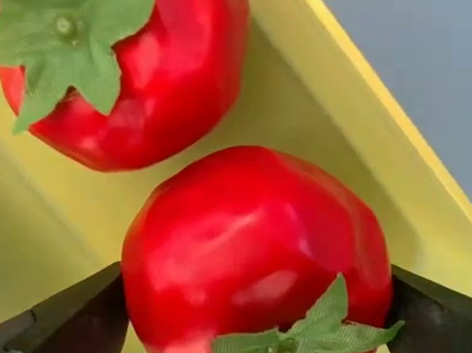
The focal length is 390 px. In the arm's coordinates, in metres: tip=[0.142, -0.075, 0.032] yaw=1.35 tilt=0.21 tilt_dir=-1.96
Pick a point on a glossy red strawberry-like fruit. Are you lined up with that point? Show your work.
Glossy red strawberry-like fruit: at (256, 274)
Spot straight below the gripper: (241, 280)
Offset right in the image ≈ 0.005 m
Offset up in the image ≈ 0.017 m
Image right, in the arm's axes = (cos(yaw), sin(yaw)) = (cos(1.35), sin(1.35)) = (0.219, 0.976)
Image up, in the arm's axes = (-sin(yaw), cos(yaw)) = (-0.976, 0.219)
Move = offset right · image right + offset up · image up = 0.005 · (0.219, 0.976) + 0.017 · (-0.976, 0.219) = (-0.015, 0.009) m
New position = tip + move = (0.142, -0.075) + (-0.015, 0.009) = (0.127, -0.066) m
Length of the move = √((-0.015)² + 0.009²) = 0.017 m
Lined up (within 0.02 m)? 0.017 < 0.02, so yes
